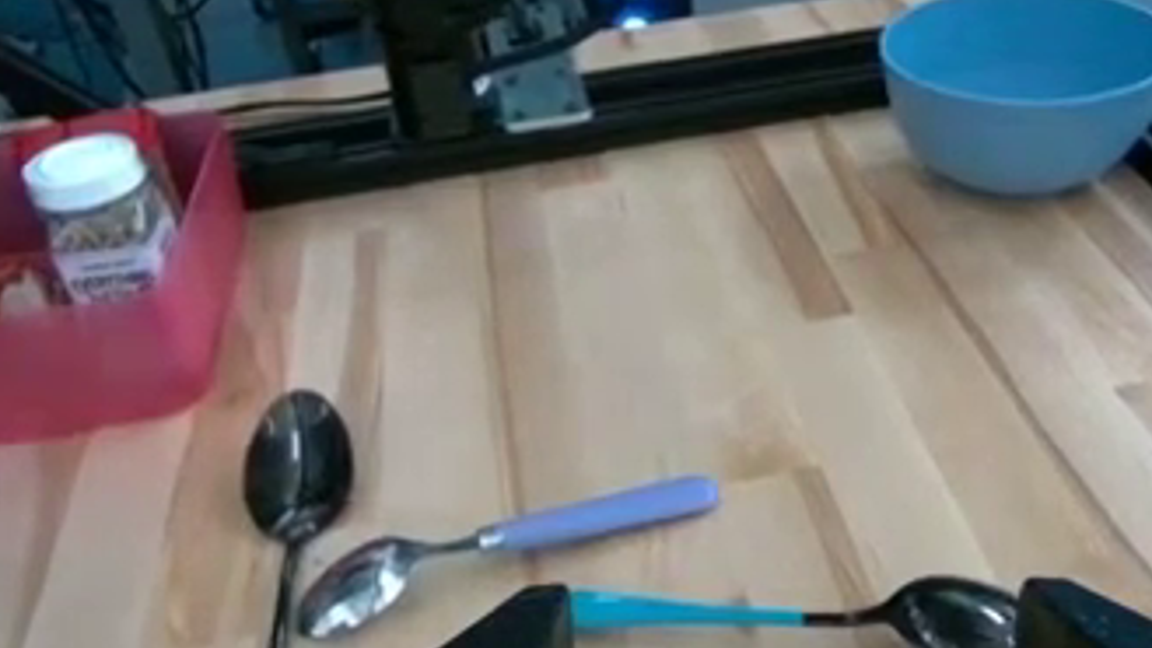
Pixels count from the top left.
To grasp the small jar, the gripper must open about 1.9 inches.
